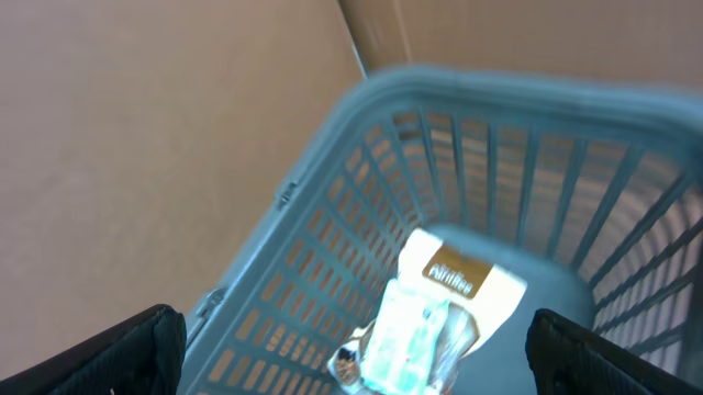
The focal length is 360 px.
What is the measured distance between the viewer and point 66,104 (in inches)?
11.53

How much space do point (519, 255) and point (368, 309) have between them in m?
0.199

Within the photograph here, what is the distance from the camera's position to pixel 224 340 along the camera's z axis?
0.915 ft

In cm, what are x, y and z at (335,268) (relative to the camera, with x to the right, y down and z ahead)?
(-1.8, 7.3, 37.1)

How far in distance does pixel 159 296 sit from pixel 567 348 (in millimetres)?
423

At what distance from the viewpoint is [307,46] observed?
49.2 centimetres

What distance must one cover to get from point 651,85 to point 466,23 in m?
0.216

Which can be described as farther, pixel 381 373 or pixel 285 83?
pixel 285 83

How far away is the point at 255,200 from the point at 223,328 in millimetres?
222

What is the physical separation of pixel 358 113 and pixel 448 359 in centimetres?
28.7

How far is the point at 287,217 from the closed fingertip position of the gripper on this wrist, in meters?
0.208

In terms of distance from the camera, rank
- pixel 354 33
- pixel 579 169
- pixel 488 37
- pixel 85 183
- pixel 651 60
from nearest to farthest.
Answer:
pixel 579 169, pixel 85 183, pixel 651 60, pixel 488 37, pixel 354 33

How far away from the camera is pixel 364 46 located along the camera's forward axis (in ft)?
1.908

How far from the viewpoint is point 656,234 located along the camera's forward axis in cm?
26.3

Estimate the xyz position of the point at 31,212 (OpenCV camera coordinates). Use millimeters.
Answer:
(-265, 12, 291)

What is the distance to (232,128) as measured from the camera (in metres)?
0.421

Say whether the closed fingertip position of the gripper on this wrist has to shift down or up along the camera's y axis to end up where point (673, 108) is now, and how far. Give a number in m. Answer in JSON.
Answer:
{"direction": "up", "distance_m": 0.087}

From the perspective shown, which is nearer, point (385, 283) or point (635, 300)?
point (635, 300)

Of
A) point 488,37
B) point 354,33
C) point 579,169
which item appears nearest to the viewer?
point 579,169

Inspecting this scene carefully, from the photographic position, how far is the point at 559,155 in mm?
281

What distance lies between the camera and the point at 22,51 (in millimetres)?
266

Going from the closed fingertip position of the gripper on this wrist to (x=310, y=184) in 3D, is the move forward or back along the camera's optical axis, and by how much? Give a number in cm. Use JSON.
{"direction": "forward", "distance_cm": 20.7}

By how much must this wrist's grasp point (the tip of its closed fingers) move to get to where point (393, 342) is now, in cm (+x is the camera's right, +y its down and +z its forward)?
(4.8, 13.1, 31.0)

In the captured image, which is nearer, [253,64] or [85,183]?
[85,183]

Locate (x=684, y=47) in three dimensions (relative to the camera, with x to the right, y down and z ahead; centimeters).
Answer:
(31.5, -14.3, 33.6)

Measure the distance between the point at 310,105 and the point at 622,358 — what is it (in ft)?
1.631

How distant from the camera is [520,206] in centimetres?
36.9
